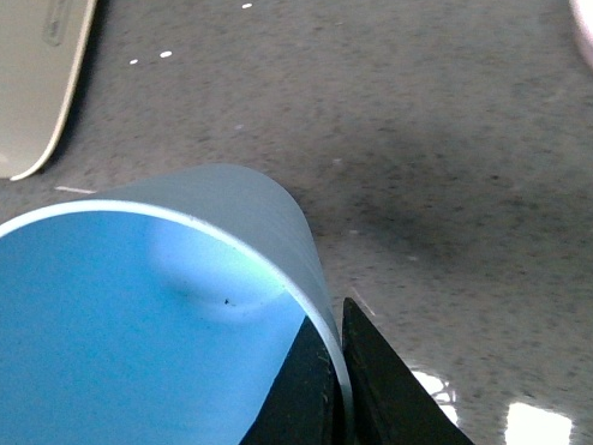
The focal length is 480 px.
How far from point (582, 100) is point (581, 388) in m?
0.146

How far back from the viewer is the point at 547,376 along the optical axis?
0.245 m

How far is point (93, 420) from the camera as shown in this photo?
119 millimetres

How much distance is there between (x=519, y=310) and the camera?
0.252 meters

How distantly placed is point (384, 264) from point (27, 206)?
0.279 m

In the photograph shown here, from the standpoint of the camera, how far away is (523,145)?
25.7cm

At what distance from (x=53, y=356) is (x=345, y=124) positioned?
8.42 inches

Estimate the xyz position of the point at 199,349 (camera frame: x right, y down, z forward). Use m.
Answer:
(-0.033, 0.044, 0.165)

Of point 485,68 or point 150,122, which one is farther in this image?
point 150,122

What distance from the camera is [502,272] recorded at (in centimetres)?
25.6

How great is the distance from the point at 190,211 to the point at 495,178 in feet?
0.738

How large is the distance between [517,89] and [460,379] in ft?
0.523

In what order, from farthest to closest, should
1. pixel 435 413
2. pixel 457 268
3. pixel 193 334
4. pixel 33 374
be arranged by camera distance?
1. pixel 457 268
2. pixel 193 334
3. pixel 33 374
4. pixel 435 413

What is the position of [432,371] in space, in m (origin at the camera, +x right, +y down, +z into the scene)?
(0.073, 0.080, 0.262)

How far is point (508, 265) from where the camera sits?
25.5cm

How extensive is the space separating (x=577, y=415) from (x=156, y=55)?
0.335m

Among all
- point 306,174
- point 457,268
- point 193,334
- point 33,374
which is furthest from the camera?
point 306,174

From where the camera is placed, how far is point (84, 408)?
0.120 m

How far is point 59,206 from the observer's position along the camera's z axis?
72 millimetres

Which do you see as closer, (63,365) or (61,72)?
(63,365)

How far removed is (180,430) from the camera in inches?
5.19

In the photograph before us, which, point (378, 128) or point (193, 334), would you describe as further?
point (378, 128)

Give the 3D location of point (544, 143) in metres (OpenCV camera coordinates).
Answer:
(0.131, -0.042, 0.254)
